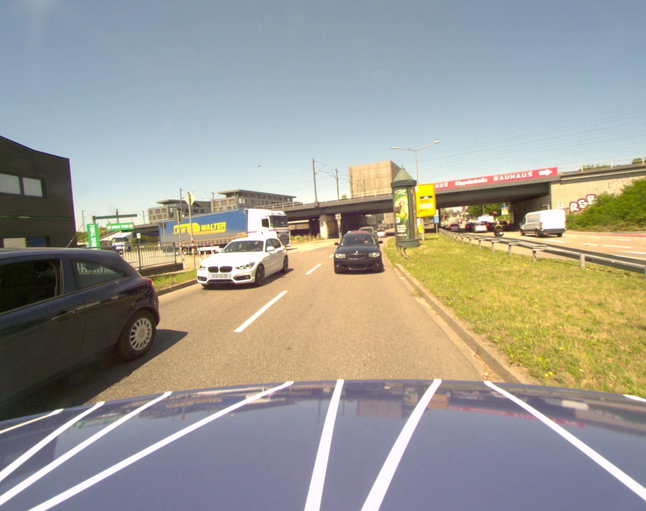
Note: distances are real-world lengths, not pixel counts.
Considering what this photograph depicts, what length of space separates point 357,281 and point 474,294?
3939 millimetres

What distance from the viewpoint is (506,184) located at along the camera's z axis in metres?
36.4

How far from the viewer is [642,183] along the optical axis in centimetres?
2676

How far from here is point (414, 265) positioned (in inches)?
439

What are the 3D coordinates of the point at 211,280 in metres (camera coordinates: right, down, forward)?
(-2.98, 0.67, 8.03)

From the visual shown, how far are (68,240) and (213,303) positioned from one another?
18.4 metres

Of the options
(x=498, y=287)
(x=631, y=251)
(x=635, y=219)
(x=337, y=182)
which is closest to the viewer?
(x=498, y=287)

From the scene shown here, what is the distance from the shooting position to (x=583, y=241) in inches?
807

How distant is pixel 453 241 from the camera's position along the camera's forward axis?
23.4 m

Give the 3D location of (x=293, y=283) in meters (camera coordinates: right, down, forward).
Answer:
(-0.92, 0.90, 9.49)

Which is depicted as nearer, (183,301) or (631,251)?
(183,301)

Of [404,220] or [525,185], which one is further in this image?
[525,185]

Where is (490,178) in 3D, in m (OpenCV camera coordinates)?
(23.09, -10.58, 37.43)

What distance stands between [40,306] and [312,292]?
5589 mm

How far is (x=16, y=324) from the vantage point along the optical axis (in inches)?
111

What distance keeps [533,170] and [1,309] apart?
45142 millimetres

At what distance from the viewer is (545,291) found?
617cm

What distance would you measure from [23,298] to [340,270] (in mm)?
7777

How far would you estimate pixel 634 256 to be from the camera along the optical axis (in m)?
11.7

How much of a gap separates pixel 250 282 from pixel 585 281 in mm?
8690

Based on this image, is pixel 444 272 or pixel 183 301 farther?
pixel 444 272

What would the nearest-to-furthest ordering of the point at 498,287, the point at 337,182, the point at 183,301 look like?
1. the point at 498,287
2. the point at 183,301
3. the point at 337,182

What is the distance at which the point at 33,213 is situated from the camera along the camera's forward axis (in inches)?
683
